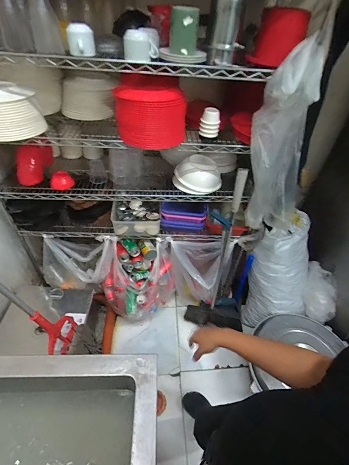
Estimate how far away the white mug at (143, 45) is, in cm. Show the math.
Endpoints: (123, 45), (159, 45)
Physical size: about 11.3 cm
Apparent size = 159 - 123 = 36 px
Focal length: about 250 px
Depth = focal length * physical size / apparent size = 250 * 11.3 / 36 = 78.5 cm
